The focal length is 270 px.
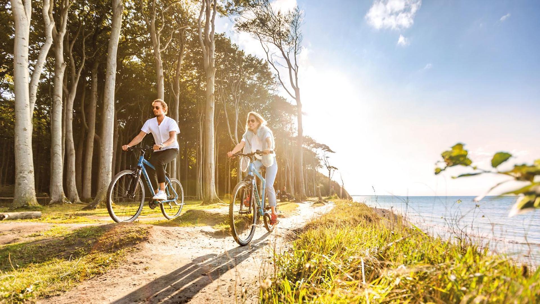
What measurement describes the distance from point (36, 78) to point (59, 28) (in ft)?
10.9

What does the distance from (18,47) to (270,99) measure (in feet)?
70.8

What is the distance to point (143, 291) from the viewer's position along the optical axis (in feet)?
8.87

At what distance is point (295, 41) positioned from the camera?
69.1ft

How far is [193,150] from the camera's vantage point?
3503 cm

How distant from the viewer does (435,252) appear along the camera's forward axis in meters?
2.46

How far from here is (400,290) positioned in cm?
177

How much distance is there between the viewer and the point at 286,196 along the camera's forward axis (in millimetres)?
23984

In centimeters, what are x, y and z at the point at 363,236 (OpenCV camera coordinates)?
(132, 118, 380)

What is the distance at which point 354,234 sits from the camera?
400 cm

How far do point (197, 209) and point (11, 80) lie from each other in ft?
73.0

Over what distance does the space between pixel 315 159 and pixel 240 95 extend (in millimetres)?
28004

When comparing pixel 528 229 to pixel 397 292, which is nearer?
pixel 397 292

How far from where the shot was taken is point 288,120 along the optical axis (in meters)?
34.1

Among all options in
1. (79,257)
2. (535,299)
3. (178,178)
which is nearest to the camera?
(535,299)

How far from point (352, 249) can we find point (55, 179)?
13126mm

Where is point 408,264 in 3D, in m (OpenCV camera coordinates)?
(1.19, 0.96, 2.31)

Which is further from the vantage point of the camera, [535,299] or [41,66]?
[41,66]

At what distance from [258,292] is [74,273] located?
6.88ft

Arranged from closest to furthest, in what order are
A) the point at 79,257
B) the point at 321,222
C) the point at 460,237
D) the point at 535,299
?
the point at 535,299, the point at 460,237, the point at 79,257, the point at 321,222

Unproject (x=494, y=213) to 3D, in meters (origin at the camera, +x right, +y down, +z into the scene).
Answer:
(13.80, 3.78, 16.64)

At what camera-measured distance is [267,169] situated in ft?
18.0
